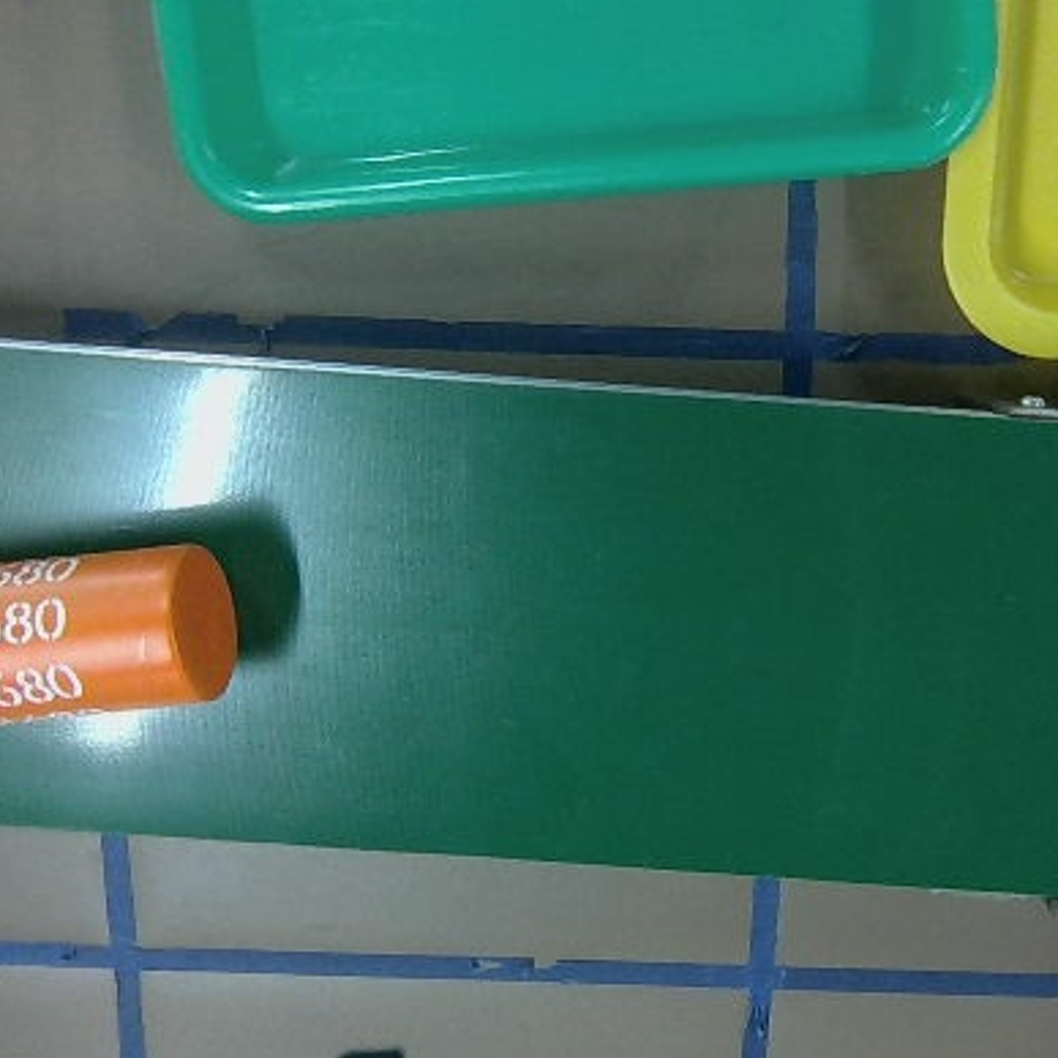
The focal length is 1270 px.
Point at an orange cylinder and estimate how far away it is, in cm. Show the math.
Position in the image: (132, 628)
Endpoints: (54, 557), (71, 711)
Size in pixels = √((71 - 54)² + (711 - 557)²) = 155 px
Real size ≈ 4.4 cm
Distance from the camera = focal length × real size / size in pixels = 1270 × 4.4 / 155 = 36.1 cm
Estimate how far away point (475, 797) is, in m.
0.394
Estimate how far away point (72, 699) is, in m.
0.361
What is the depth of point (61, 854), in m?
0.477
